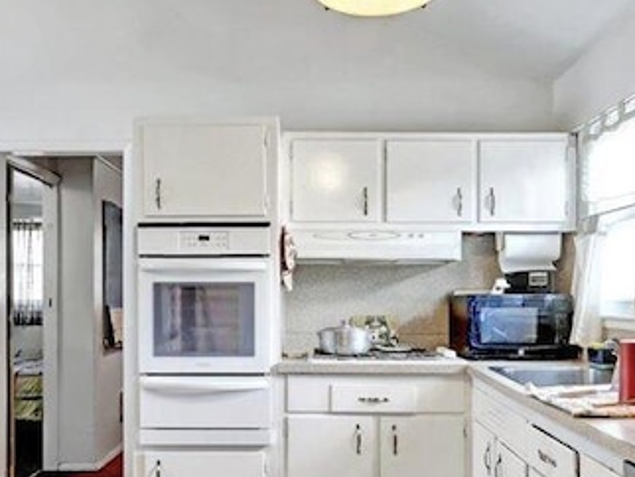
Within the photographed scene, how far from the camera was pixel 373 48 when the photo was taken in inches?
160

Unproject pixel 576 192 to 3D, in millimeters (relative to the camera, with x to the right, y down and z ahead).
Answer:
(1351, -231, 3754)

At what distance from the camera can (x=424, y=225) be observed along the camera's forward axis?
373 centimetres

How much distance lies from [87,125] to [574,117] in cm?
263

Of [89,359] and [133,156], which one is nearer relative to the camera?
[133,156]

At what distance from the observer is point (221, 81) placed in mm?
4061

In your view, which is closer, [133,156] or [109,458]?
[133,156]

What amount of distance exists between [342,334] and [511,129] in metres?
1.54

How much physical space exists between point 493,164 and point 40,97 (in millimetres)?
2502

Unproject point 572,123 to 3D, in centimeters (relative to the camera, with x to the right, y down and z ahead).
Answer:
(135, -60, 385)

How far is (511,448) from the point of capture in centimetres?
259

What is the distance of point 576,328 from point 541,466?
4.48 feet

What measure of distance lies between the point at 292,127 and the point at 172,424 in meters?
1.78

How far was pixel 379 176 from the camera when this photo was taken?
12.3 ft

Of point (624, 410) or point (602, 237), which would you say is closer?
point (624, 410)

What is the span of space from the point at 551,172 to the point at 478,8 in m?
0.91

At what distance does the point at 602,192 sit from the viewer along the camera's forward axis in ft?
11.2

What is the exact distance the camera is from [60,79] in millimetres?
4005

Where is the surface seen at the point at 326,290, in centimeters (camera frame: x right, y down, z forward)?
(5, 31, 403)

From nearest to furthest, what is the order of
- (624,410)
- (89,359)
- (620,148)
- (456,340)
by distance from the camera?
(624,410)
(620,148)
(456,340)
(89,359)

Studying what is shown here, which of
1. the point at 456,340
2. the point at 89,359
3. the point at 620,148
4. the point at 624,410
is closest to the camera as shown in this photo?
the point at 624,410

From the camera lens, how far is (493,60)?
4011mm

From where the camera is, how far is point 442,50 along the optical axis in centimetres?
405
